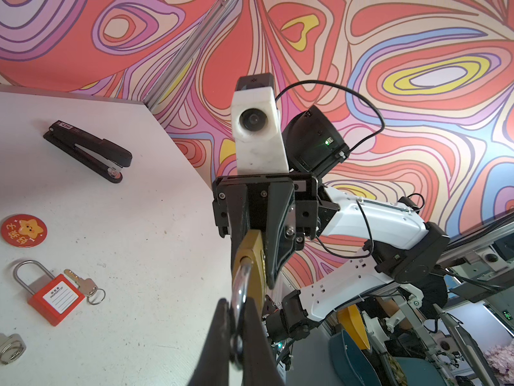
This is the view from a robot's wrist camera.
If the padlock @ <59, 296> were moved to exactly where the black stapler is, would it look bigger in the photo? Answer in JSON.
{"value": "no"}

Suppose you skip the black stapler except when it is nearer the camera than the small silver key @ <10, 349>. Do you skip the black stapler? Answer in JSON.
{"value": "yes"}

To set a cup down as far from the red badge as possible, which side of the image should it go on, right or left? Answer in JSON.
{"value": "right"}

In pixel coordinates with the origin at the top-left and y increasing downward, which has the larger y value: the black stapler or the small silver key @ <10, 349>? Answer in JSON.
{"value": "the small silver key"}

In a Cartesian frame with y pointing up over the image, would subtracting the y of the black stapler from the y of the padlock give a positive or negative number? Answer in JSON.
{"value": "negative"}

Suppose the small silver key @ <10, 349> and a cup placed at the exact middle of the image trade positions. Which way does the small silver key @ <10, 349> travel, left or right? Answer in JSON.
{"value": "right"}

